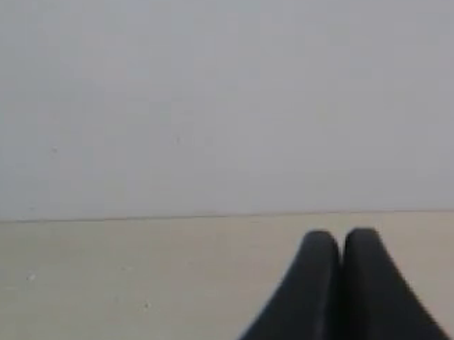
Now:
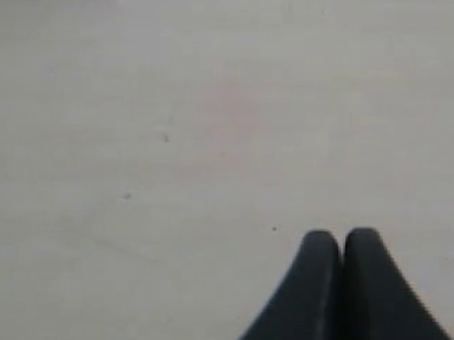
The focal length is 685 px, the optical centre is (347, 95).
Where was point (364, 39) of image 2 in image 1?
[181, 335]
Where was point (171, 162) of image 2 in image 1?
out of view
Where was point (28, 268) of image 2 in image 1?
out of view
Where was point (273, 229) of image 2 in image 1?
out of view
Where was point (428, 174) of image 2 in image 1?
out of view
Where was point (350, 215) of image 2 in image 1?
out of view
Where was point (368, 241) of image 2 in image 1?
on the gripper
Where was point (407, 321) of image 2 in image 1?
on the gripper
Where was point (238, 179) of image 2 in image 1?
out of view
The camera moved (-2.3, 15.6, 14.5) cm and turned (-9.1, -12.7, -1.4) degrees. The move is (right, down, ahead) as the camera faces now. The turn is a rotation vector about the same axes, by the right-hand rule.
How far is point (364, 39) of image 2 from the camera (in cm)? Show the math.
Same point in image 1: (181, 335)
Lens distortion: small
Without the rotation = (181, 335) rotated by (9.1, 12.7, 1.4) degrees = (336, 211)
Disparity in y = 211 - 39 = 172 px
Pixels from centre = 211 - 95 = 116 px
Depth = (focal length * move down - pixels from centre * move ahead) / disparity = (685 * 15.6 - 116 * 14.5) / 172 = (10686 - 1682) / 172 = 9004 / 172 = 52.3 cm
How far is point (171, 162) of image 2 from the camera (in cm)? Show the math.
Same point in image 1: out of view, so can't triangulate
Depth by eye ≈ 41.2 cm
